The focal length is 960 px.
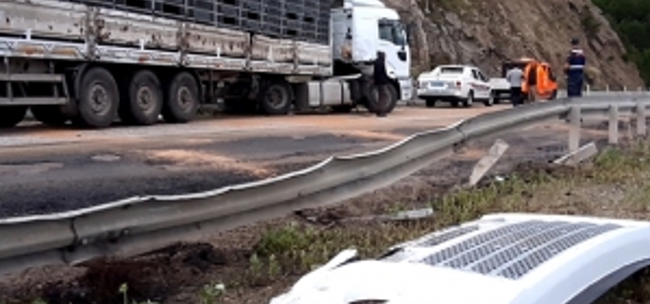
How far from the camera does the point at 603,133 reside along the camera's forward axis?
53.9 feet

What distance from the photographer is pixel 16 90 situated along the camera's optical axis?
13714 millimetres

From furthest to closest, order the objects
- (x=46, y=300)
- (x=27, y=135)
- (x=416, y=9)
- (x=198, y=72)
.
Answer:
(x=416, y=9) → (x=198, y=72) → (x=27, y=135) → (x=46, y=300)

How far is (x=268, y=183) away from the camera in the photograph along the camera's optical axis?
5751 millimetres

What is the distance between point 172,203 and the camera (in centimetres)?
506

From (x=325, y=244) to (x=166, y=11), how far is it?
37.5 ft

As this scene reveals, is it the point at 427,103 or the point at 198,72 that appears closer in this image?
the point at 198,72

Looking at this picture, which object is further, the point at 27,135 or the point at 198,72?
the point at 198,72

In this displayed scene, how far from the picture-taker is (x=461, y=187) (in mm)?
9027

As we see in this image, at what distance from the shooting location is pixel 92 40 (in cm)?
1471

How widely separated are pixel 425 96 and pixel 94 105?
64.4ft

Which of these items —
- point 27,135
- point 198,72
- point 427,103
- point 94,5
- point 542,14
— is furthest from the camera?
point 542,14

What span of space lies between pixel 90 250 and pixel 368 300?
1.48 m

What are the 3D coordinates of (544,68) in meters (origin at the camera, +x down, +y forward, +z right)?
(-3.29, 37.59, 8.64)

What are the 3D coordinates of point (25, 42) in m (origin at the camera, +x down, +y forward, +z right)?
(-1.53, 13.46, -4.18)

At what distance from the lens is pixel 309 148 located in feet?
38.0

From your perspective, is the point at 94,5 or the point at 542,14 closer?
the point at 94,5

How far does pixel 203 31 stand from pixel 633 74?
2079 inches

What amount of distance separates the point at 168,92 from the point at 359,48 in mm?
9148

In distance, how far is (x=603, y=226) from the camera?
4.89 m

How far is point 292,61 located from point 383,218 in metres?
14.6

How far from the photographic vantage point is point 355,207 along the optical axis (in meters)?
8.10

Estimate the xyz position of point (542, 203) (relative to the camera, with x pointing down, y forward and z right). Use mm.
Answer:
(412, 7706, 1755)
